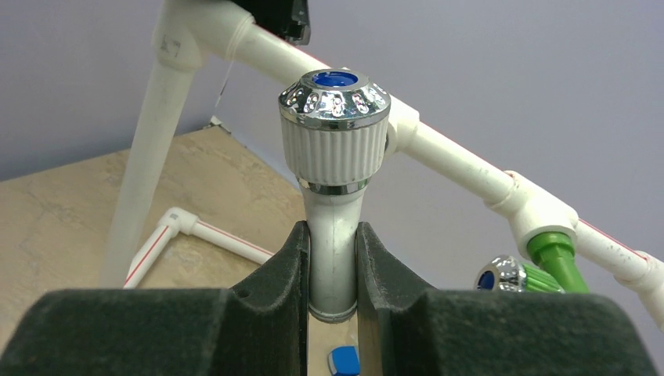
Prompt: Let me know the depth of the small blue-and-white block at x=344, y=360. (in meters)
Response: 0.062

Prompt: What is the depth value of point x=564, y=154? (in meters)
Response: 0.580

Prompt: What distance is the white faucet at x=335, y=168 from the camera at? (in meters)
Response: 0.113

Prompt: Where along the depth axis is point x=410, y=176, counting from the camera? (in meters)
Response: 0.705

Prompt: When you look at this picture and think about how far things are from the camera, which would you say is nearer, point x=214, y=334 or point x=440, y=81?
Response: point x=214, y=334

Prompt: camera to point x=122, y=27 distance pls
(in meters)
Response: 0.499

